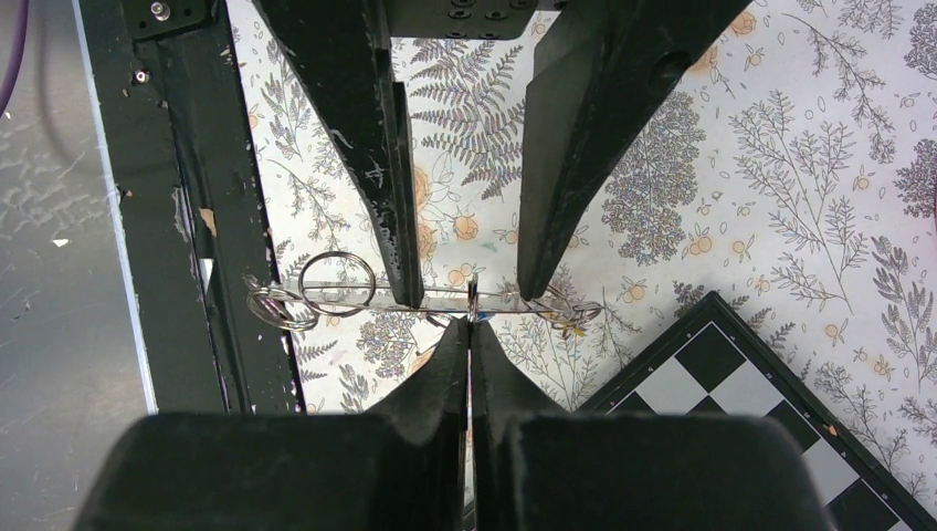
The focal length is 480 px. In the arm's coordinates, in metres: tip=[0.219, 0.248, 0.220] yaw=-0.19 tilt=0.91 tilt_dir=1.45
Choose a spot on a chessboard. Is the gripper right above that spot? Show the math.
Chessboard: at (711, 371)
Going straight down, the gripper lands at: (502, 302)
Error right in the picture ~ 0.145 m
Error up in the picture ~ -0.048 m
Picture right, in the arm's axes = (cos(yaw), sin(yaw)) = (cos(-0.19), sin(-0.19)) = (0.982, -0.189)
Picture up, in the arm's axes = (-sin(yaw), cos(yaw)) = (0.189, 0.982)
Move = error right * picture right + error up * picture up = 0.145 * (0.982, -0.189) + (-0.048) * (0.189, 0.982) = (0.133, -0.075) m
Target = tip + move = (0.219, 0.248) + (0.133, -0.075) = (0.352, 0.173) m
Distance to move = sqrt(0.133**2 + (-0.075)**2) = 0.153 m
Lined up (within 0.02 m)? 0.153 >= 0.02, so no
